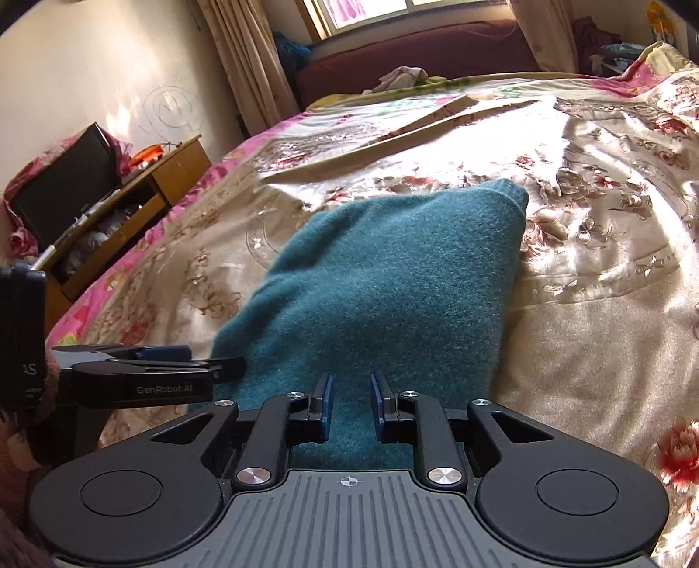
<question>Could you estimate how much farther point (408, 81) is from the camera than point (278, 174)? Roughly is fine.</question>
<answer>78 cm</answer>
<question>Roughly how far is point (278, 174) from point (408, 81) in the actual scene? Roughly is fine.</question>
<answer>126 cm</answer>
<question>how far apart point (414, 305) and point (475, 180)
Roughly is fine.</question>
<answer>30 cm</answer>
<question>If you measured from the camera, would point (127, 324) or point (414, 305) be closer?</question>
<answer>Point (414, 305)</answer>
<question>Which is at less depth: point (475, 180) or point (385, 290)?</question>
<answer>Point (385, 290)</answer>
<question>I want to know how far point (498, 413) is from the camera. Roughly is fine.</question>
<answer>8 cm</answer>
